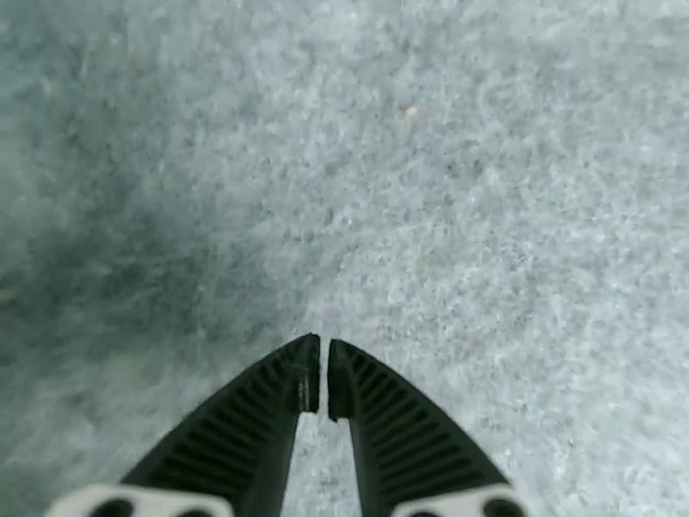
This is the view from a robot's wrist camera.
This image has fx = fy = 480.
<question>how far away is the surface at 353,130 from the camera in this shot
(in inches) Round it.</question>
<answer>The camera is separated from the surface at 353,130 by 6 inches.</answer>
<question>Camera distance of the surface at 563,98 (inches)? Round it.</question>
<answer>The surface at 563,98 is at a depth of 6 inches.</answer>
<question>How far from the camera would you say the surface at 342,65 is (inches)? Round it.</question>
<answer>The surface at 342,65 lies at roughly 6 inches from the camera.</answer>
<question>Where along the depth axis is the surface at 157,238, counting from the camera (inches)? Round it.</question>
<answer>The estimated depth of the surface at 157,238 from the camera is 6 inches.</answer>
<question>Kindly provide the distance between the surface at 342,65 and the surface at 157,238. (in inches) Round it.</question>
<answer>The segment joining the surface at 342,65 and the surface at 157,238 has a length of 3 inches.</answer>
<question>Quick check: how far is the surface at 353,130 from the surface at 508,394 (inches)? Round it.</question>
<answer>Taking depth into account, the surface at 353,130 and the surface at 508,394 are 4 inches apart.</answer>
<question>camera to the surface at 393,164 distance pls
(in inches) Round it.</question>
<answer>From where the picture was taken, the surface at 393,164 is about 6 inches away.</answer>
